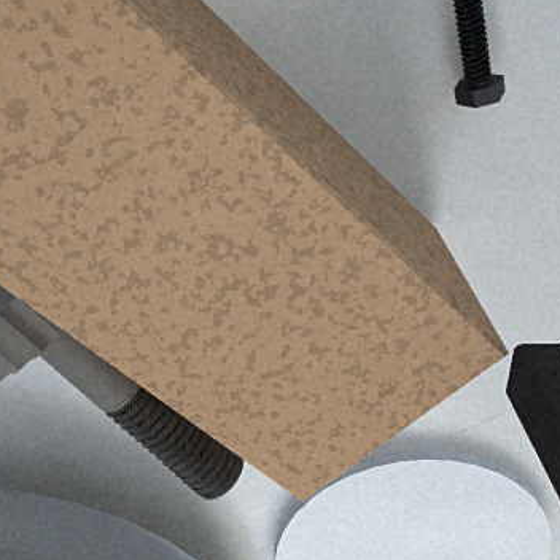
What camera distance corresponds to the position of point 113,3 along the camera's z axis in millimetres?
98

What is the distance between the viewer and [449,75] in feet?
0.527

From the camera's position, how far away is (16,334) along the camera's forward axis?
0.143 m

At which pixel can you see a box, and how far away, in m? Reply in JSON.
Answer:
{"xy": [171, 201], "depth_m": 0.115}

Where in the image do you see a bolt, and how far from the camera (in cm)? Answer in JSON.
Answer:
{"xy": [131, 406], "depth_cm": 17.0}

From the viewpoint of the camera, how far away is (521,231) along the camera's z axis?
18.3 cm

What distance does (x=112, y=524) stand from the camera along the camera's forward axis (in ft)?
0.677

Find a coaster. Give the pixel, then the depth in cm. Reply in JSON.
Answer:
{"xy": [412, 549], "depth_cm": 23.5}
